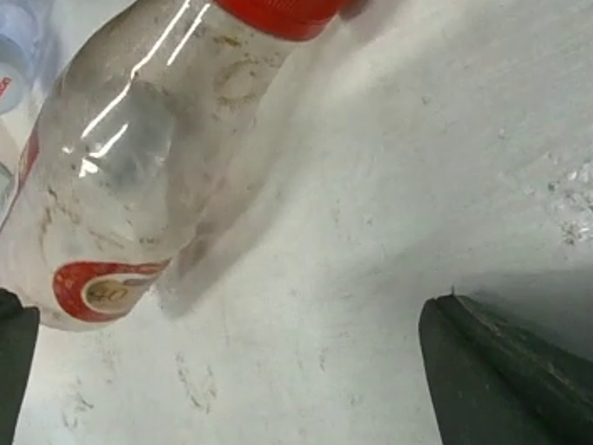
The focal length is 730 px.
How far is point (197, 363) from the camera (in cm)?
24.2
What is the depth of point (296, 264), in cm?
19.4
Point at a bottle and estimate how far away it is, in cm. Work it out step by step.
Location: (150, 106)
Opposite edges: (88, 44), (236, 143)
Apparent size = sqrt((236 - 88)**2 + (143 - 44)**2) = 178 px
True size ~ 4.3 cm
Distance from the camera = focal length * true size / apparent size = 730 * 4.3 / 178 = 17.6 cm
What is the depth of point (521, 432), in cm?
10.0
